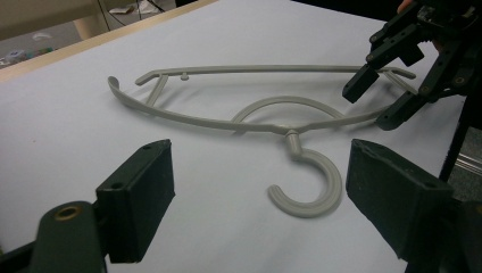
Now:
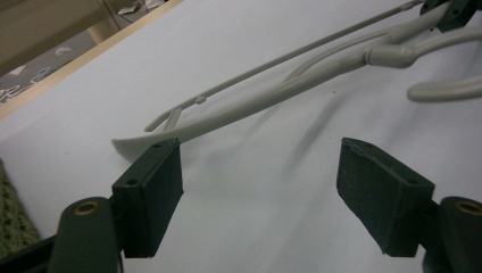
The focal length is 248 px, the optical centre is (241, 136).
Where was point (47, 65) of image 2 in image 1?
[20, 48]
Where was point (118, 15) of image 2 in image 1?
[109, 13]
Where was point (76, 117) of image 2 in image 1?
[51, 107]
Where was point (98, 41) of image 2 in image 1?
[84, 37]
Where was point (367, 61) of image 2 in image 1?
moved
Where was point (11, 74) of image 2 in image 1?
out of view
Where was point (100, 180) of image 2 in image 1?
[66, 173]
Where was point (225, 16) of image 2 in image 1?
[216, 37]
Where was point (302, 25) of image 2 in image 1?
[285, 59]
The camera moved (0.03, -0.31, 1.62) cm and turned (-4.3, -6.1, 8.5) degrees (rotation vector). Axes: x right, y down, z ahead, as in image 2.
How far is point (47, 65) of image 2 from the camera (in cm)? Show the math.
Same point in image 1: (20, 48)
Lens distortion: small
Without the rotation = (20, 48) rotated by (4.3, 6.1, -8.5) degrees = (48, 65)
Disparity in x = 48 − 47 = 1 px, too small to triangulate
Depth ≈ 183.4 cm
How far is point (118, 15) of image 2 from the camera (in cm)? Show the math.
Same point in image 1: (109, 13)
Lens distortion: small
Without the rotation = (109, 13) rotated by (4.3, 6.1, -8.5) degrees = (120, 15)
Disparity in x = 120 − 118 = 2 px, too small to triangulate
Depth ≈ 147.4 cm
